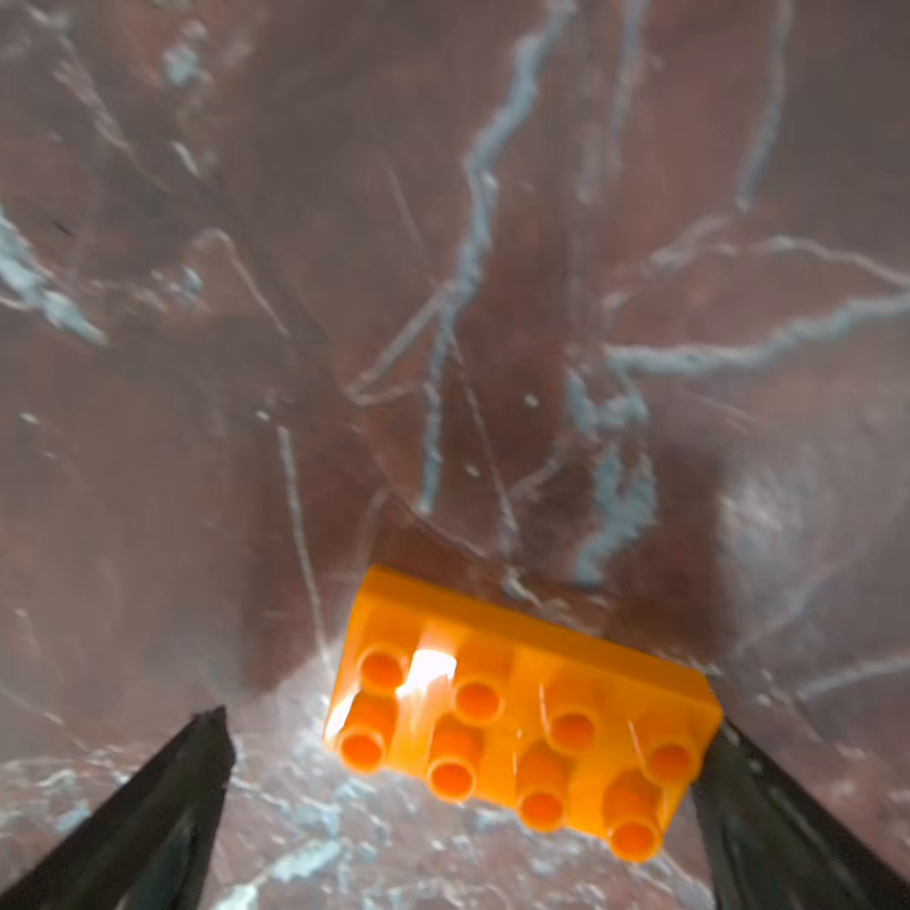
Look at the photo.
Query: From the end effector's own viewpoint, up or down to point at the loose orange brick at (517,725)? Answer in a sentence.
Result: Aiming the end effector at the loose orange brick at (517,725) requires, in the camera image, a move up.
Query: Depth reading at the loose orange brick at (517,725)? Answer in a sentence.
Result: The loose orange brick at (517,725) sits 3.4 inches from the camera.
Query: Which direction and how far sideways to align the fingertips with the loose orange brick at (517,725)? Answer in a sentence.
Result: The horizontal offset in the image from the tool tip to the loose orange brick at (517,725) is 0.4 inches right.
